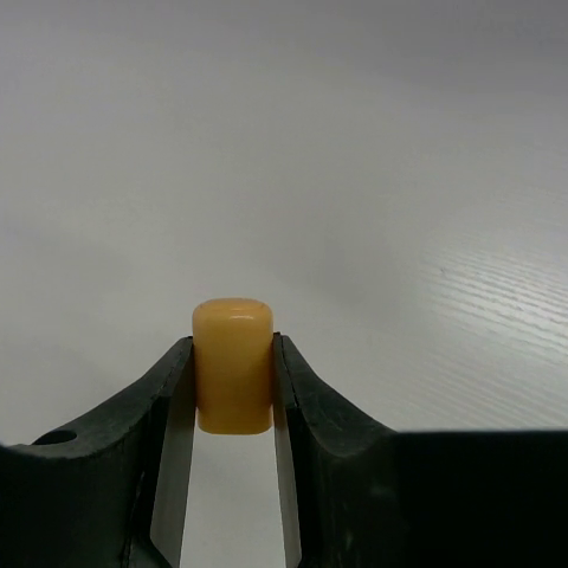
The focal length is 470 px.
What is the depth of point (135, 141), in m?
0.374
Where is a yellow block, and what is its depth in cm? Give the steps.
Position in the image: (232, 328)
Edges: (233, 298), (233, 433)
Apparent size = 433 - 298 = 135 px
True size ≈ 4.2 cm
Depth = focal length × true size / apparent size = 470 × 4.2 / 135 = 14.6 cm
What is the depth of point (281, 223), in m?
0.331
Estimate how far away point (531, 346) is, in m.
0.276
